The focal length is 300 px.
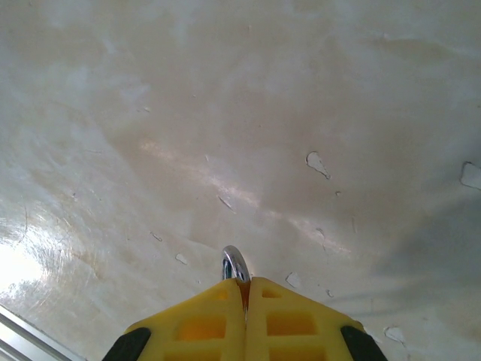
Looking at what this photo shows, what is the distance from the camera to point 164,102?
122 mm

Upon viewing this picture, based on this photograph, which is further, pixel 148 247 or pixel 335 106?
pixel 148 247

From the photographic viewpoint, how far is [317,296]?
0.426 ft

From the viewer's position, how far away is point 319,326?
64mm

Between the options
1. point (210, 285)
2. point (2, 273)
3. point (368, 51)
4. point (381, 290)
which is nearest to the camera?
point (368, 51)

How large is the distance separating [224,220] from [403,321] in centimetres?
8.6

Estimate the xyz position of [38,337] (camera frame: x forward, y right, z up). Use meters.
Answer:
(0.210, -0.145, -0.110)

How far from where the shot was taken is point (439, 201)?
0.338 ft

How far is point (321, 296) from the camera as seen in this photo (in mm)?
129

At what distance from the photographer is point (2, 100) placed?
0.486ft

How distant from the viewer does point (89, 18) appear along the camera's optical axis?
0.394 ft

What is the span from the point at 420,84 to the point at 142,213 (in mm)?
126

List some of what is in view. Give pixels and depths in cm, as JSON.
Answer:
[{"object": "counter", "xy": [225, 113], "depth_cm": 11.6}]

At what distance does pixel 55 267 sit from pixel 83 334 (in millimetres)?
51

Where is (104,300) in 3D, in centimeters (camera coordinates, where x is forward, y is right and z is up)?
(17.4, -8.1, -6.9)

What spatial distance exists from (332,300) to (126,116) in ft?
0.395

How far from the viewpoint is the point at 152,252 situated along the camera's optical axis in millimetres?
151

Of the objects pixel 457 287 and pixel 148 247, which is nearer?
pixel 457 287
